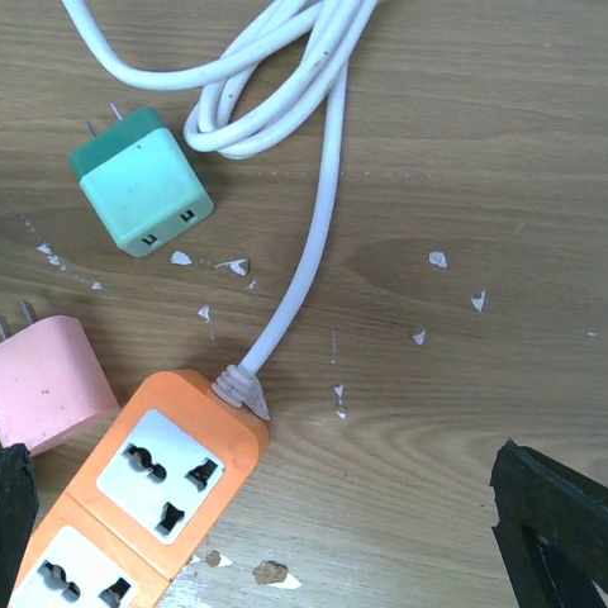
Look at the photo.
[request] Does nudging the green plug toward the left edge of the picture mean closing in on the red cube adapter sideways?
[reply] yes
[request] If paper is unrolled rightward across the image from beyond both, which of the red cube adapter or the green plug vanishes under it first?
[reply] the red cube adapter
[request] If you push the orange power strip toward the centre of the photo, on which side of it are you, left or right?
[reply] left
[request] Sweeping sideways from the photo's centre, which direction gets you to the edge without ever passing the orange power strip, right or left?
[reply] right
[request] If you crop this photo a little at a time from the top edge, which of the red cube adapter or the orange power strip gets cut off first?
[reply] the red cube adapter
